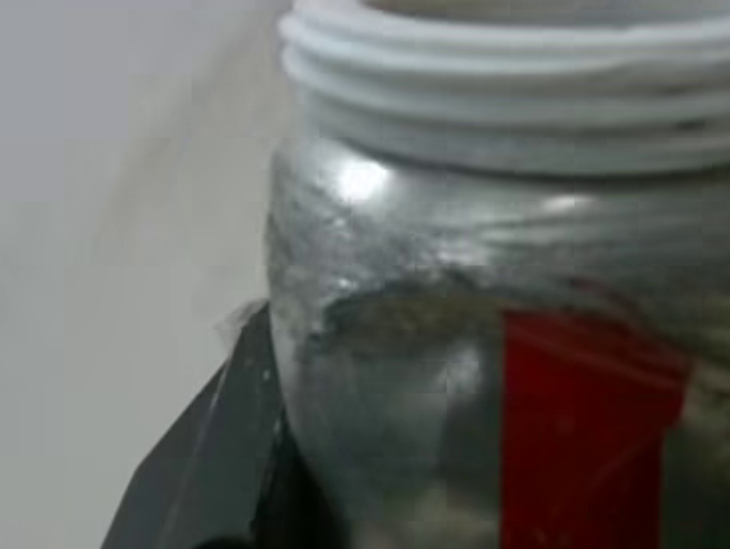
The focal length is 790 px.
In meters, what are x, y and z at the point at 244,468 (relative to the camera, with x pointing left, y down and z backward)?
(0.009, 0.015, -0.062)

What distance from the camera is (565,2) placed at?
2.75 inches

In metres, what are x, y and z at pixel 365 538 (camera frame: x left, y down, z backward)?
(0.000, 0.021, -0.063)

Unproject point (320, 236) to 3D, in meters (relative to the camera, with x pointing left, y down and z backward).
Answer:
(0.003, -0.003, -0.060)

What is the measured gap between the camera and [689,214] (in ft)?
0.177

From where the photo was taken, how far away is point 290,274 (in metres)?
0.062

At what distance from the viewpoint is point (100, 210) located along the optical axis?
2.236ft

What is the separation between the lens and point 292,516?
6.4 cm

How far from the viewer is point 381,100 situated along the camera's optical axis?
0.183ft

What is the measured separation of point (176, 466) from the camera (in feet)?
0.213

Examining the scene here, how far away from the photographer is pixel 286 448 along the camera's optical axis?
65 mm

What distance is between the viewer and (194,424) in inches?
2.68
